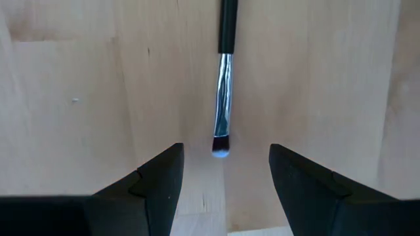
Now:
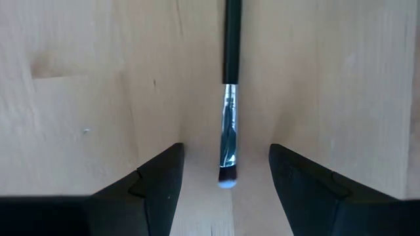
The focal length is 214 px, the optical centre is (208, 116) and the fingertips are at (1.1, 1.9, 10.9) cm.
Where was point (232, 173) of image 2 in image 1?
[225, 143]
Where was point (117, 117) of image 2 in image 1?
[108, 86]
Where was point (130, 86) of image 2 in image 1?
[122, 54]
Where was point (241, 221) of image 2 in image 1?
[232, 190]
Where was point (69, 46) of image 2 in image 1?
[53, 7]
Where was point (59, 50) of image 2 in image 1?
[41, 10]
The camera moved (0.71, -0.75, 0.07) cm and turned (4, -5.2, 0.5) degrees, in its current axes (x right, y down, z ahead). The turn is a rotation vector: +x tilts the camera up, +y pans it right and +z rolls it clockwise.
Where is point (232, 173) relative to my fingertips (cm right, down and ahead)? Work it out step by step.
Same point in image 1: (225, 143)
Lens distortion: small
With the camera's turn undone = (225, 143) rotated by (-4, 5.2, -0.5) degrees = (245, 159)
Shift in y = 159 - 173 = -14 px
Pixels from centre = 159 - 116 = 43 px
Depth = (focal length * move down - pixels from centre * move ahead) / shift = (214 * (-0.75) - 43 * 0.07) / (-14) = (-160.5 - 3.01) / (-14) = -163.51 / (-14) = 11.7 cm
Right of the camera = (x - centre x) * depth / focal length = (232 - 208) * 11.7 / 214 = 1.3 cm
Down from the camera = (y - centre y) * depth / focal length = (173 - 116) * 11.7 / 214 = 3.1 cm
Offset = (right, down, depth) - fingertips = (1.3, 3.1, 11.7) - (1.1, 1.9, 10.9) = (0.2, 1.2, 0.8) cm
Between the fingers? maybe
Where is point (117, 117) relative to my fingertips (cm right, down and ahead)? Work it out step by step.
Same point in image 1: (108, 86)
Lens distortion: small
With the camera's turn undone = (108, 86) rotated by (-4, 5.2, -0.5) degrees = (131, 103)
Shift in x = 131 - 117 = 14 px
Pixels from centre = 131 - 208 = -77 px
Depth = (focal length * move right - pixels from centre * move ahead) / shift = (214 * 0.71 - (-77) * 0.07) / 14 = (151.94 - (-5.39)) / 14 = 157.33 / 14 = 11.2 cm
Right of the camera = (x - centre x) * depth / focal length = (117 - 208) * 11.2 / 214 = -4.8 cm
Down from the camera = (y - centre y) * depth / focal length = (117 - 116) * 11.2 / 214 = 0.1 cm
Offset = (right, down, depth) - fingertips = (-4.8, 0.1, 11.2) - (1.1, 1.9, 10.9) = (-5.9, -1.8, 0.3) cm
Between the fingers? no
